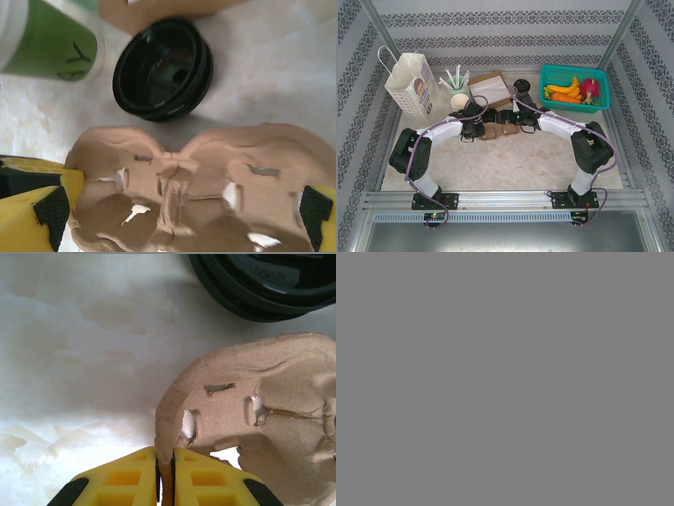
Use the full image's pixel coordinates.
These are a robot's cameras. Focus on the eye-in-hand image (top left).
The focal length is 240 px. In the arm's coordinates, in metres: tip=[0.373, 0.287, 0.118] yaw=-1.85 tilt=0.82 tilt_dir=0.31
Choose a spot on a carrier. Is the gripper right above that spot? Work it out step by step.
Carrier: at (196, 172)
Spot straight below the gripper: (242, 181)
Gap right in the image ≈ -0.026 m
Gap up in the image ≈ 0.006 m
Image right, in the arm's axes = (cos(yaw), sin(yaw)) = (cos(-1.85), sin(-1.85)) = (-0.276, -0.961)
Image up, in the arm's axes = (-sin(yaw), cos(yaw)) = (0.961, -0.276)
Move = gap right × image right + gap up × image up = -0.026 × (-0.276, -0.961) + 0.006 × (0.961, -0.276) = (0.013, 0.023) m
Target = tip + move = (0.373, 0.287) + (0.013, 0.023) = (0.386, 0.310) m
Distance to move = √(0.013² + 0.023²) = 0.026 m
Lined up (within 0.02 m)? 0.026 ≥ 0.02, so no
